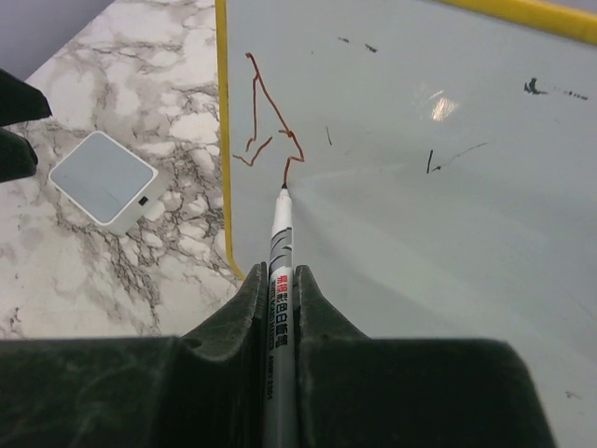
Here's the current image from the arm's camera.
Of the spot at 465,28 and the spot at 187,239, the more remote from the camera is the spot at 187,239.
The spot at 482,89 is at a depth of 11.0 centimeters.
Of the spot at 521,37 and the spot at 465,209, the camera is closer to the spot at 521,37.
